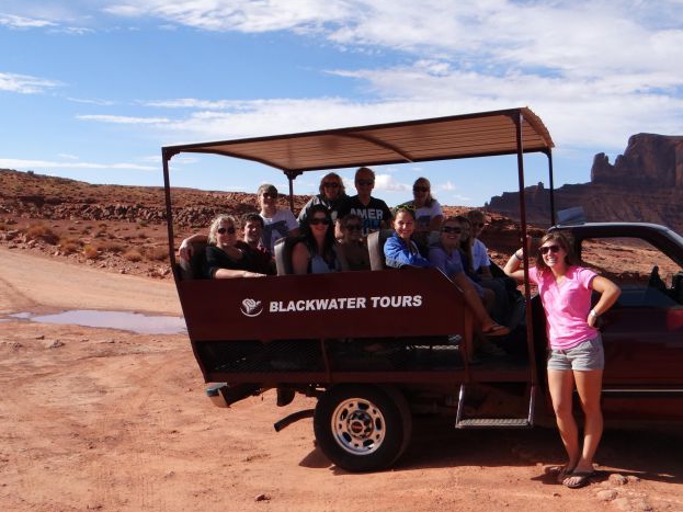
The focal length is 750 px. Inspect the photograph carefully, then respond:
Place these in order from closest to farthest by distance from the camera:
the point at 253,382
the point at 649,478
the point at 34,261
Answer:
the point at 649,478 < the point at 253,382 < the point at 34,261

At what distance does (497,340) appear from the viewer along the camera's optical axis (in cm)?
563

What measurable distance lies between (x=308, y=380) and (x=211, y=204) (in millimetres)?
39635

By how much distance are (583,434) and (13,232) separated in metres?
28.8

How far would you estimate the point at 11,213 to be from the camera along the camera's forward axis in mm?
40061

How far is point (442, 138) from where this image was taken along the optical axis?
6453 millimetres

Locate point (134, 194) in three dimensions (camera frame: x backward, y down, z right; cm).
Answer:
(-5323, -427, -1435)

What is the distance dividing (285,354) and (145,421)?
8.52 feet

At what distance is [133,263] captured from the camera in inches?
955

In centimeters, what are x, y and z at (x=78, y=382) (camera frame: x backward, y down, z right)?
(-942, 154, -321)

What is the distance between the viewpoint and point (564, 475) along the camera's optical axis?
197 inches

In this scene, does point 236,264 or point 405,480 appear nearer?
point 405,480

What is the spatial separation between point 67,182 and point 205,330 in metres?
61.1

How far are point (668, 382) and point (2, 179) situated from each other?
192 feet

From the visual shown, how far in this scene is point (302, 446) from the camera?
261 inches

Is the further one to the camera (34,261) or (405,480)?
(34,261)

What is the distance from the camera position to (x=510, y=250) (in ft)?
100

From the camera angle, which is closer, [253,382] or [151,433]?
[253,382]

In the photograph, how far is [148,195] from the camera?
5323 cm

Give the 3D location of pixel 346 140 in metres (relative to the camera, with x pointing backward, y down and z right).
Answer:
(-6.56, -1.00, 0.05)

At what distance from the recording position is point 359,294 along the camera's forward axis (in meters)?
5.40

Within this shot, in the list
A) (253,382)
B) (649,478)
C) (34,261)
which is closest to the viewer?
(649,478)

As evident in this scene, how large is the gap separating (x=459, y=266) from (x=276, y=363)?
5.24 feet
